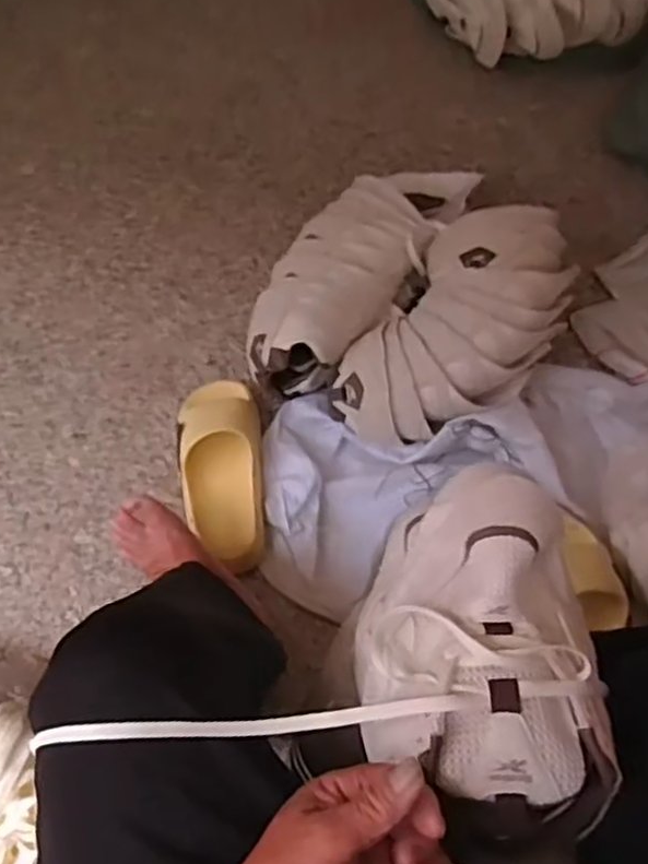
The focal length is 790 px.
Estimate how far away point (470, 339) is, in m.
0.904
